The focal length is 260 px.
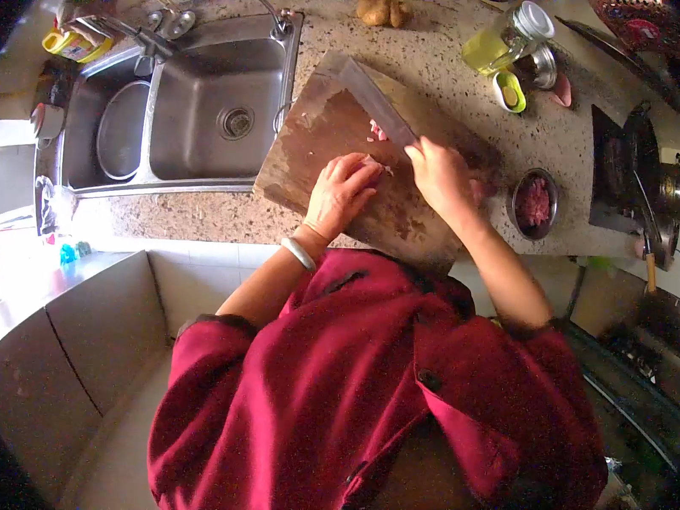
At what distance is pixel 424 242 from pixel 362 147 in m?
0.20

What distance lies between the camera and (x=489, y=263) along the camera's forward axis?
27.9 centimetres

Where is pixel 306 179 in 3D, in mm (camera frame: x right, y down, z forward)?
(-56, -123, 412)

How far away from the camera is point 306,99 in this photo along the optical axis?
370 mm

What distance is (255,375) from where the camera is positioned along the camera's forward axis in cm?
18.6

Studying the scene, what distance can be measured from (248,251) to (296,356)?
1091mm

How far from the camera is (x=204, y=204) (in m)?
0.45

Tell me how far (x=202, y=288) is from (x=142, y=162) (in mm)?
969

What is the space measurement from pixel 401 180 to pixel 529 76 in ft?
1.43

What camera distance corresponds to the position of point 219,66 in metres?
0.51

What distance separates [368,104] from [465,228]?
0.848 ft

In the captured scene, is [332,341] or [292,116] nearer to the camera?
[332,341]

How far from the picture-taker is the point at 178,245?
113.3cm

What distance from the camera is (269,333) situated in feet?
0.75

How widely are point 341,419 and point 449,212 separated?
245 mm

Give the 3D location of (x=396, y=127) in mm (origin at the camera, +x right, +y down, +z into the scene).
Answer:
(93, -212, 392)

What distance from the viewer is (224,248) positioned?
118.4 centimetres

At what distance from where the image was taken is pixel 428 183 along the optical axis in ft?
0.96

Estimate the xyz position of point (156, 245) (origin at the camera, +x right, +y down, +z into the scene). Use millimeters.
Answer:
(-949, -36, 1105)
